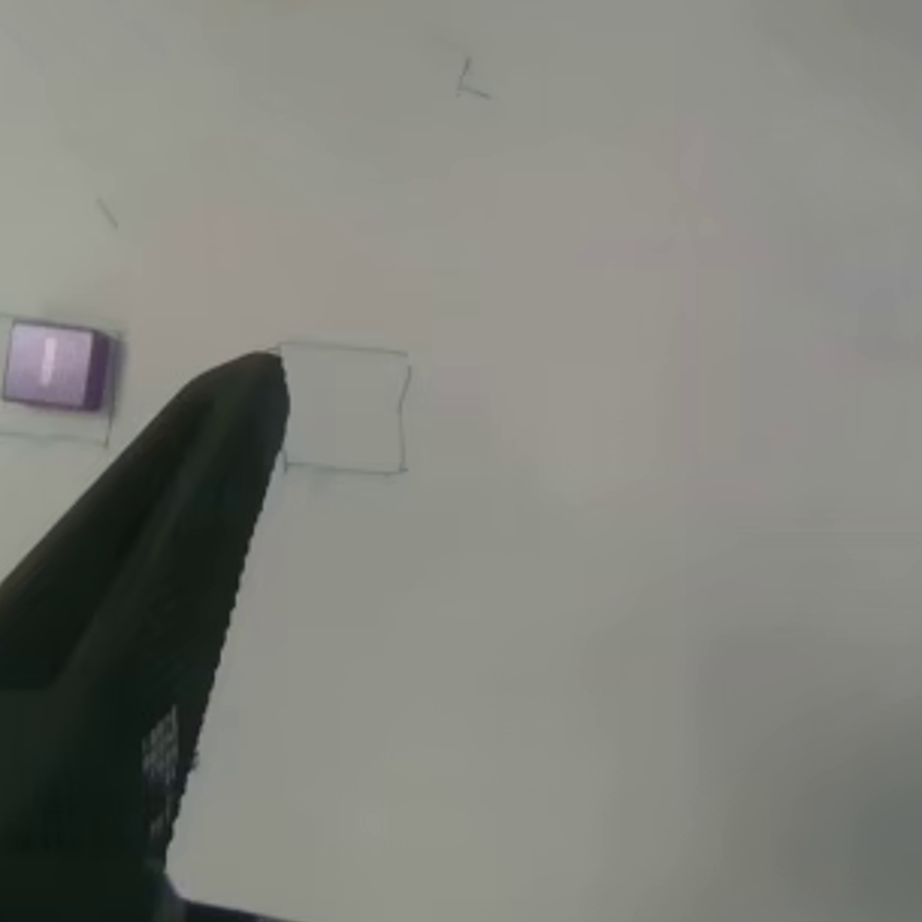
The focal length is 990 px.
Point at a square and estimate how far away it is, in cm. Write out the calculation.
Location: (346, 379)
Opposite edges: (337, 471), (345, 344)
Size in the image = sqrt((345 - 337)**2 + (471 - 344)**2) = 127 px
Actual size ~ 4.9 cm
Depth = focal length * actual size / size in the image = 990 * 4.9 / 127 = 38.2 cm
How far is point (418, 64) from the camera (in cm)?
38.4
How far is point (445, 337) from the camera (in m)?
0.38
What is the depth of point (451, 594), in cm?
37.7
